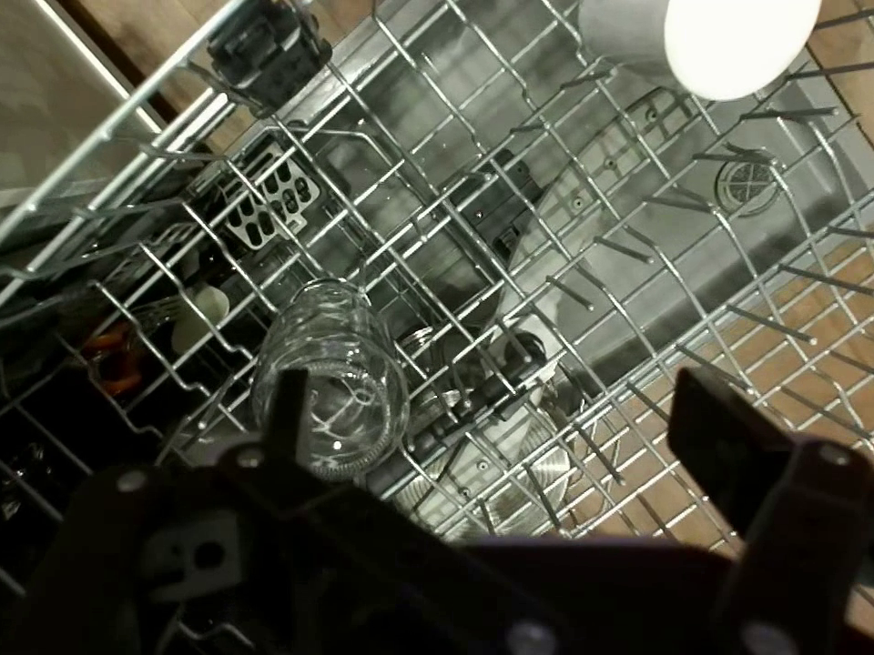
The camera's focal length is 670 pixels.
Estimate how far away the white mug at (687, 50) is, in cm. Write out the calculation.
Real span ≈ 10.7 cm
Endpoints: (593, 50), (801, 50)
Span in the image = 801 - 593 = 208 px
Depth = focal length · real span / span in the image = 670 · 10.7 / 208 = 34.5 cm
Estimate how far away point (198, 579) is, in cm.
11.4
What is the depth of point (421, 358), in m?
0.479
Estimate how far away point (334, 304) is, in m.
0.379
